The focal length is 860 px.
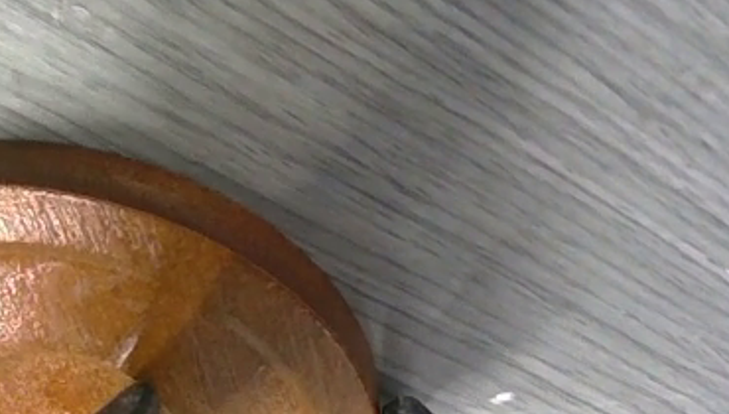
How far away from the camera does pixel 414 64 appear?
0.368ft

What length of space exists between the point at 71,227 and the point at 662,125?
8.1 centimetres

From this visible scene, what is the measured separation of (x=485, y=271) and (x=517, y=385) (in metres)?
0.03

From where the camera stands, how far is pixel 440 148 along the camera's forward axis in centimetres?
11.9

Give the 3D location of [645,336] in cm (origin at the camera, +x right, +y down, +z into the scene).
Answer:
(4.5, 2.1, 14.0)

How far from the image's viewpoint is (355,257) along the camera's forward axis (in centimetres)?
13.0

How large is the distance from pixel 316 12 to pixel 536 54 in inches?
1.11

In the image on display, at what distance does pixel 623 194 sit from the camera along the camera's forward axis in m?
0.12

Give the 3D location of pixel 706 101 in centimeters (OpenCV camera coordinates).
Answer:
(4.4, -1.3, 11.6)

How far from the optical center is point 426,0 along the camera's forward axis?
107 millimetres

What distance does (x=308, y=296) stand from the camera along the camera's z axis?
12.5cm

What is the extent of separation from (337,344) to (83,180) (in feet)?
0.14

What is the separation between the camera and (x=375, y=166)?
12.1 centimetres

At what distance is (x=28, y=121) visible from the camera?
11.5cm

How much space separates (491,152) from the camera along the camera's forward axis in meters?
0.12

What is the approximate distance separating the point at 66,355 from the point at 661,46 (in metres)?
0.10

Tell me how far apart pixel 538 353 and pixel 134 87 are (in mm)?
77

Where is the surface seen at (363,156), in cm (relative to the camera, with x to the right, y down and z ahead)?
(0.0, -0.7, 12.0)
